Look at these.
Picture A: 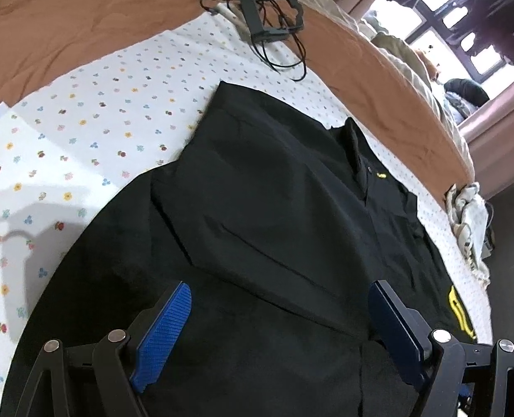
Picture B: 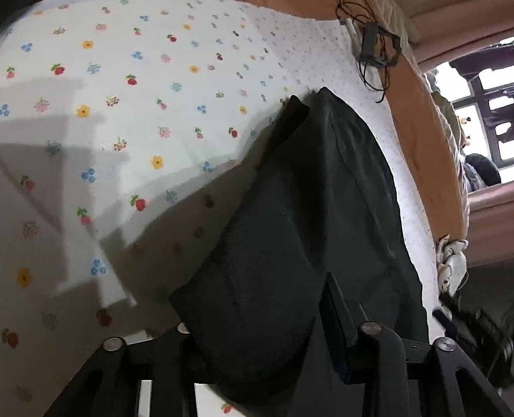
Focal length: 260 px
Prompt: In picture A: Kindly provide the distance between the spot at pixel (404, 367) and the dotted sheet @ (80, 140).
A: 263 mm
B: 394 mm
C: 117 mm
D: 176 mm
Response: A: 263 mm

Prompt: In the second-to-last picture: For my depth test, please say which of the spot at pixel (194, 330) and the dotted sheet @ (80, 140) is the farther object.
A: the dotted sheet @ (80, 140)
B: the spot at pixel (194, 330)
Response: A: the dotted sheet @ (80, 140)

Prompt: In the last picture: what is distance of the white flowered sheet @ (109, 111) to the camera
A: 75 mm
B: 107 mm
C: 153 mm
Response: B: 107 mm

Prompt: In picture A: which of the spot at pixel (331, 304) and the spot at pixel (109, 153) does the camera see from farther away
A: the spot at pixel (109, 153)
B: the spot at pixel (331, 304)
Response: B: the spot at pixel (331, 304)

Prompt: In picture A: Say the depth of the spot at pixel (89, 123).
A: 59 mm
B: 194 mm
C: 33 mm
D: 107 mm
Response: B: 194 mm

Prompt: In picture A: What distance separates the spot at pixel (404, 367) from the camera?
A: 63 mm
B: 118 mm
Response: A: 63 mm

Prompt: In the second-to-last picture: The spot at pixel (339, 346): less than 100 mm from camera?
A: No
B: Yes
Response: A: No

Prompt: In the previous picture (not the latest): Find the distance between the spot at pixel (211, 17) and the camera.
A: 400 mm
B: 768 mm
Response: A: 400 mm

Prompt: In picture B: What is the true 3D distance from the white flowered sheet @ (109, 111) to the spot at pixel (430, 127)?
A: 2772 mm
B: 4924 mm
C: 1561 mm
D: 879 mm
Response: D: 879 mm

